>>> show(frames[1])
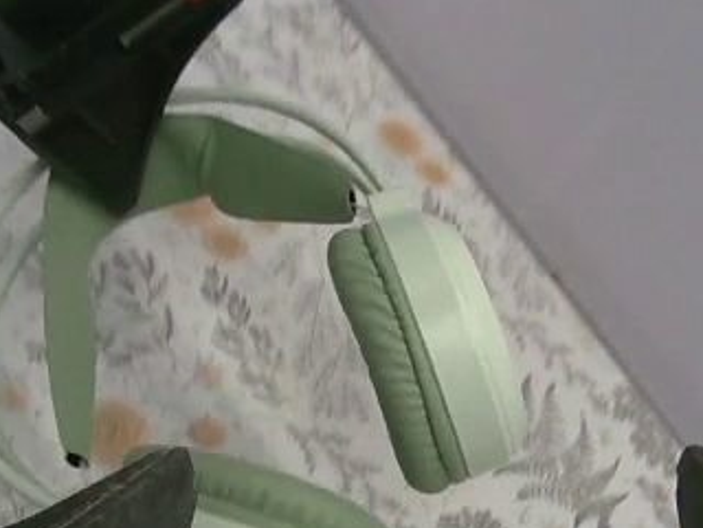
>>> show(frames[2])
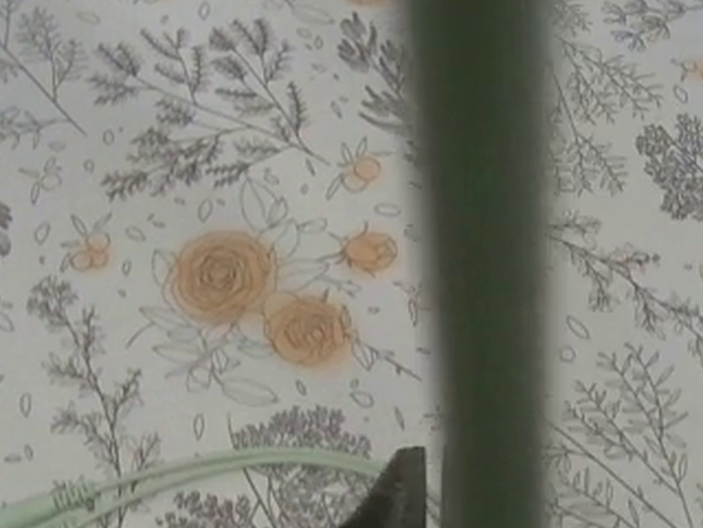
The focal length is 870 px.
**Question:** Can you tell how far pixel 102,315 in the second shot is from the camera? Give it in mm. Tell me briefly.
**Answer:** Maybe 327mm.

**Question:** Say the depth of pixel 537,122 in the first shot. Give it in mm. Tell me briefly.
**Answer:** Its depth is about 702mm.

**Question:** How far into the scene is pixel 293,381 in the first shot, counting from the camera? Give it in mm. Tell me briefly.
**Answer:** 550mm from the camera.

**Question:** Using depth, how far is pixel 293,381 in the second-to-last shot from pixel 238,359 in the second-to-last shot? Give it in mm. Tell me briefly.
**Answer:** Somewhere around 37mm.

